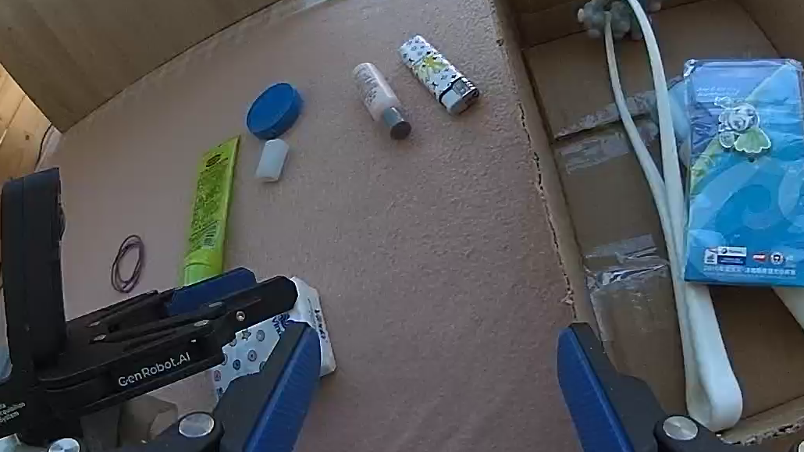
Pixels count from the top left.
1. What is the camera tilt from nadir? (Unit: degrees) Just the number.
37
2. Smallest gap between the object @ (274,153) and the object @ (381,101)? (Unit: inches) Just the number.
2.7
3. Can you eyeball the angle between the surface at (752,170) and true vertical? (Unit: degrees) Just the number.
80
